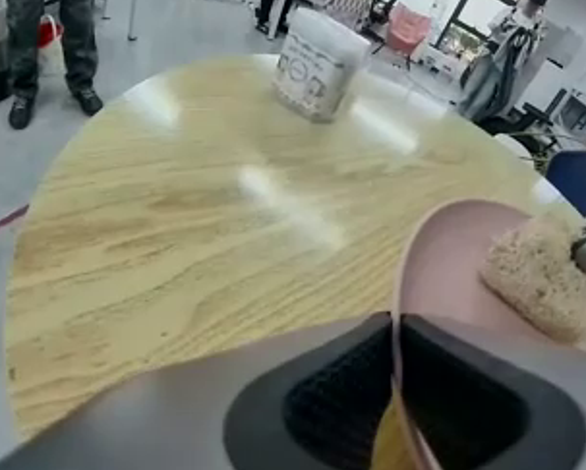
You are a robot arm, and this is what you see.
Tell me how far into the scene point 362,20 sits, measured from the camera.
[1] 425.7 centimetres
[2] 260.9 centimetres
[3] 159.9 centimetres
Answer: [2] 260.9 centimetres
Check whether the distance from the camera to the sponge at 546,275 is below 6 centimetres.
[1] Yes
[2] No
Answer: [2] No
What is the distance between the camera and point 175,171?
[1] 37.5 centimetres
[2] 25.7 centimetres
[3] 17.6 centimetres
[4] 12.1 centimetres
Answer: [3] 17.6 centimetres
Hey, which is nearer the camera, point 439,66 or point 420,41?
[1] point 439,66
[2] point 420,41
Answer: [2] point 420,41
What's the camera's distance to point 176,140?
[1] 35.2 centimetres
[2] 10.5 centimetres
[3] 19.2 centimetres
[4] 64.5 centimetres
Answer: [3] 19.2 centimetres
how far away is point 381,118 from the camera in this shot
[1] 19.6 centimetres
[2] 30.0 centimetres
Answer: [2] 30.0 centimetres
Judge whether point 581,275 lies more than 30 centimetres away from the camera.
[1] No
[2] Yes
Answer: [1] No
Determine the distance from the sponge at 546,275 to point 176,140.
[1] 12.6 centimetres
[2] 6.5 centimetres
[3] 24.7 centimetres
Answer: [3] 24.7 centimetres
